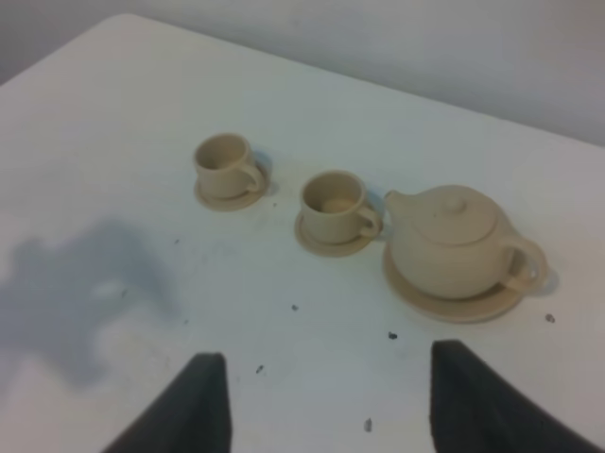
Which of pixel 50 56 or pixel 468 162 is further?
pixel 50 56

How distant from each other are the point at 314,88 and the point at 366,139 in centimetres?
11.0

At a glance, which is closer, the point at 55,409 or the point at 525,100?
the point at 55,409

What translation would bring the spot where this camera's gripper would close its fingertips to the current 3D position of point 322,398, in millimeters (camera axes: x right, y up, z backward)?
(10, -90, -282)

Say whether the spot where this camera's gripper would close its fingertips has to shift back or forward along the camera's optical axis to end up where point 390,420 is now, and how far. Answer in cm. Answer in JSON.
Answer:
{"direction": "forward", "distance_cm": 26.5}

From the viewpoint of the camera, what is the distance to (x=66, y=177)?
0.606 m

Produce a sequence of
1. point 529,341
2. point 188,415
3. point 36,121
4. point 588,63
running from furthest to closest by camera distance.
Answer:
point 36,121
point 588,63
point 529,341
point 188,415

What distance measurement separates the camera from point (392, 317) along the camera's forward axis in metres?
0.437

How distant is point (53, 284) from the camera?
51.0 cm

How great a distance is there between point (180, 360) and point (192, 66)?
16.09 inches

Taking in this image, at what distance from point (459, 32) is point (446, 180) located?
164mm

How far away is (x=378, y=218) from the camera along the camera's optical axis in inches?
18.38

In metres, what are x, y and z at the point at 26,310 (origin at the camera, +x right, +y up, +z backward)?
(-0.237, -0.071, -0.497)

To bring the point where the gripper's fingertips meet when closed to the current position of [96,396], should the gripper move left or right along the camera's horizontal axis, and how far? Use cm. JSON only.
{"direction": "left", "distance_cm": 15.7}

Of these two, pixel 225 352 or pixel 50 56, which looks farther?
pixel 50 56

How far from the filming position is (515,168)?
52.0cm

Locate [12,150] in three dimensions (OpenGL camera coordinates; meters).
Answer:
(-0.327, 0.086, -0.652)

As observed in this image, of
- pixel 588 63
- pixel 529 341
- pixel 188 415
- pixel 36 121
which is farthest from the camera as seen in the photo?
pixel 36 121

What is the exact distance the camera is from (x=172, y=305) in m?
0.475

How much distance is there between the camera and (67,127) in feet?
2.185

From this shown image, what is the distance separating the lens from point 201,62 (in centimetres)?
71.7

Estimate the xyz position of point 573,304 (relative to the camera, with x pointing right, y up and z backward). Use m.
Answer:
(0.195, -0.056, -0.422)

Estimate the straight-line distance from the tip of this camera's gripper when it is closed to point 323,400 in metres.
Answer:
0.295

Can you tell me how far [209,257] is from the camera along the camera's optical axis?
504 mm

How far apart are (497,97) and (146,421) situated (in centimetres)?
58.8

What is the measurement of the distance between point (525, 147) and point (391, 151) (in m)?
0.121

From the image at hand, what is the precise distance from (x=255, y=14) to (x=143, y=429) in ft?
2.279
